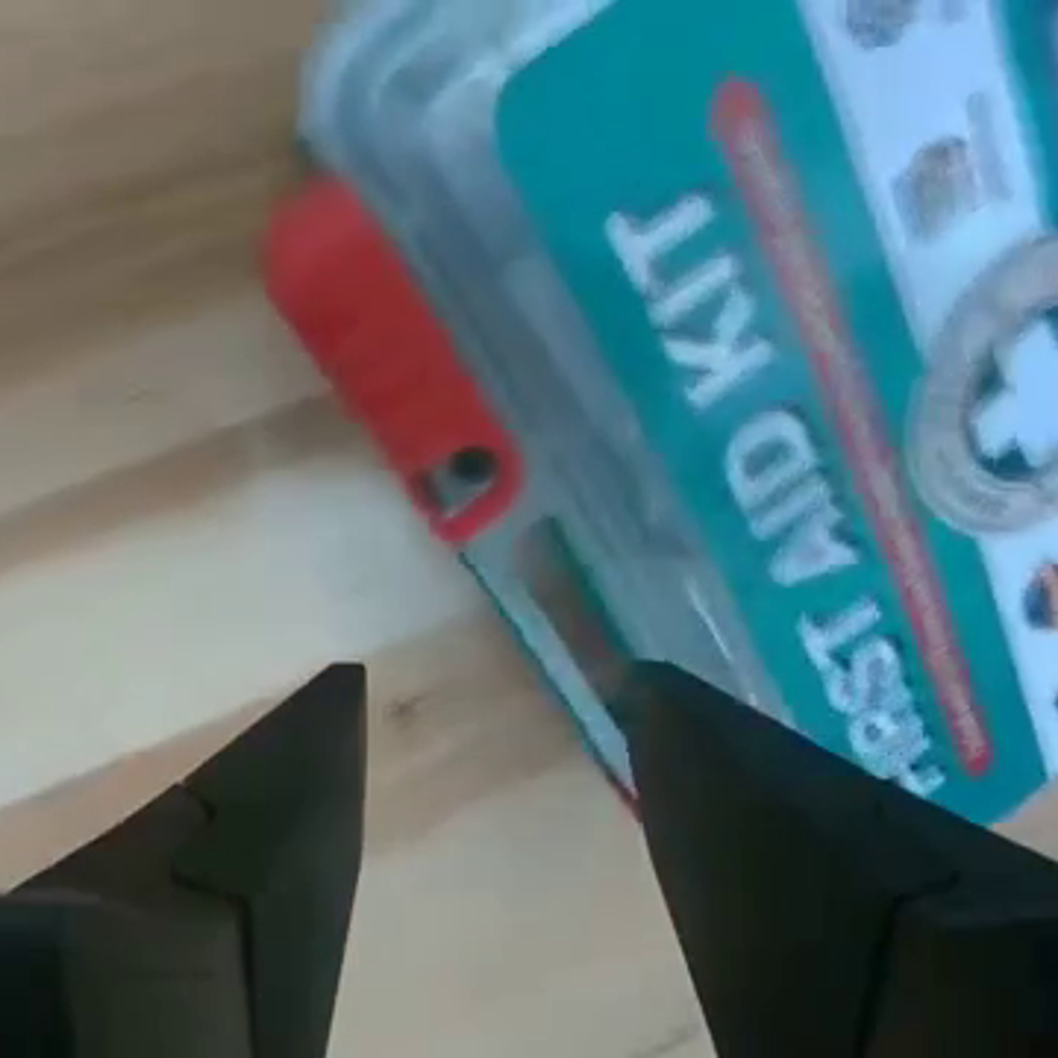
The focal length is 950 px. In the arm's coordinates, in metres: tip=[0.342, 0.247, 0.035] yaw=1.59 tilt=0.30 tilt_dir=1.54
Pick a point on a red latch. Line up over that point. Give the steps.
Red latch: pixel (392, 351)
Spot straight below the gripper: (386, 541)
Gap right in the image ≈ -0.009 m
Gap up in the image ≈ 0.037 m
Image right, in the arm's axes = (cos(yaw), sin(yaw)) = (cos(1.59), sin(1.59)) = (-0.019, 1.000)
Image up, in the arm's axes = (-sin(yaw), cos(yaw)) = (-1.000, -0.019)
Move = gap right × image right + gap up × image up = -0.009 × (-0.019, 1.000) + 0.037 × (-1.000, -0.019) = (-0.037, -0.010) m
Target = tip + move = (0.342, 0.247) + (-0.037, -0.010) = (0.305, 0.237) m
Length of the move = √((-0.037)² + (-0.010)²) = 0.038 m
Already lined up (within 0.02 m)? 0.038 ≥ 0.02, so no
